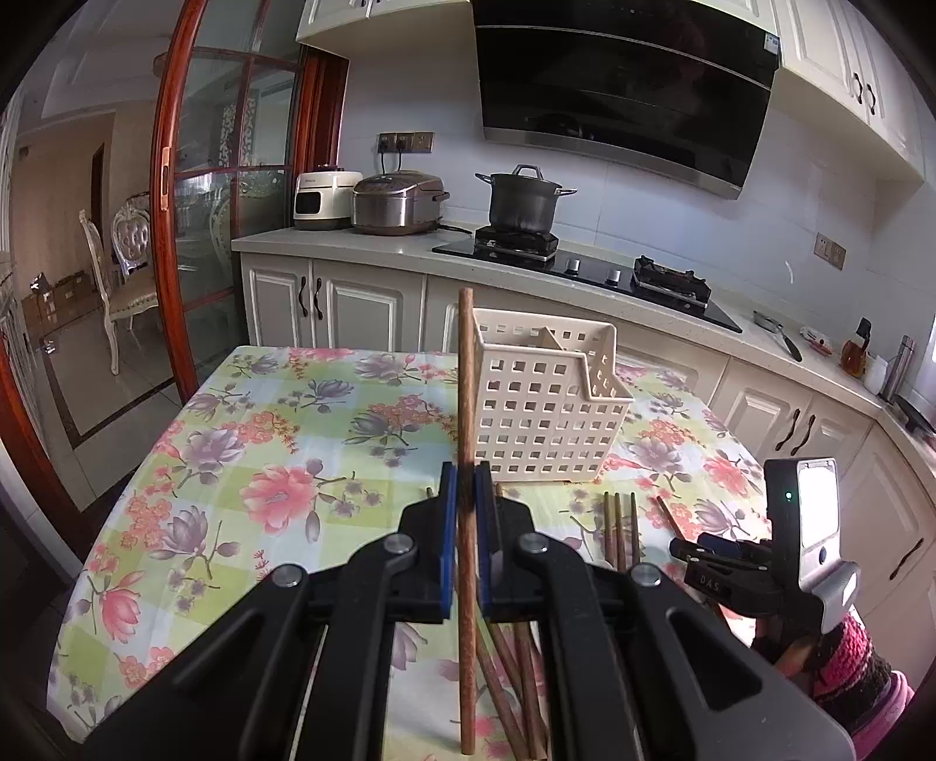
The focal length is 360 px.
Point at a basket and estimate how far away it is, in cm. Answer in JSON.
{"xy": [550, 410], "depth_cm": 30.0}
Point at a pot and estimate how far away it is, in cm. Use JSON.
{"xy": [521, 202], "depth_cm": 88.0}
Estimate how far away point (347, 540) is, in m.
0.266
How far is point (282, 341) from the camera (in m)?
1.144
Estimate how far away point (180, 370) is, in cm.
104.4
